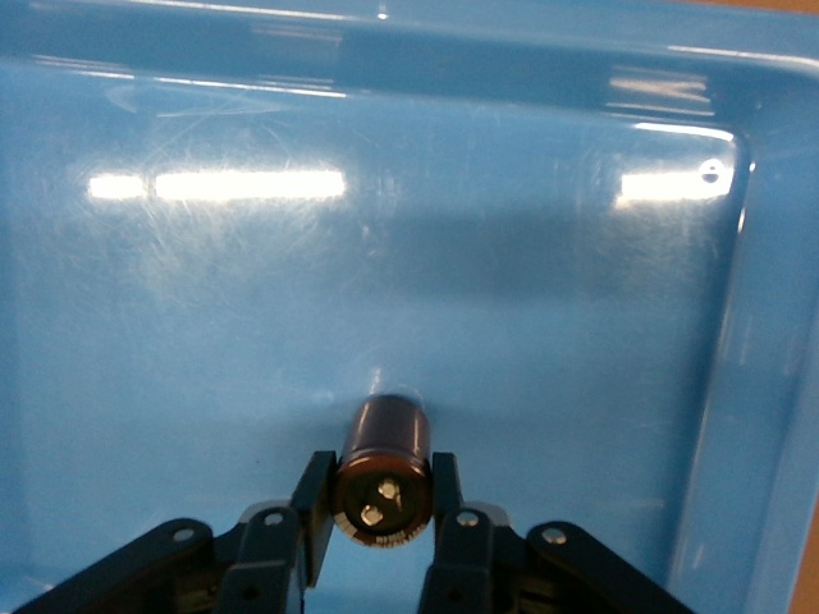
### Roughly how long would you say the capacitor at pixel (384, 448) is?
Roughly 5.3 cm.

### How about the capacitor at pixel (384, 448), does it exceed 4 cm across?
No.

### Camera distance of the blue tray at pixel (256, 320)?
Roughly 17.9 cm.

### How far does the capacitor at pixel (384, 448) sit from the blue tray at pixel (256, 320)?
Roughly 7.0 cm.

